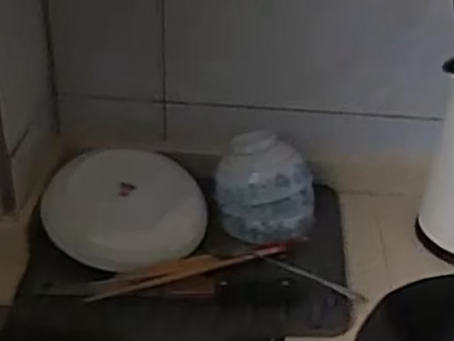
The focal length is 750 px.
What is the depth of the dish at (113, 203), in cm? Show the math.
Opposite edges: (39, 210), (207, 210)
Real size ≈ 19.5 cm
Apparent size = 207 - 39 = 168 px
Depth = focal length × real size / apparent size = 750 × 19.5 / 168 = 87.1 cm
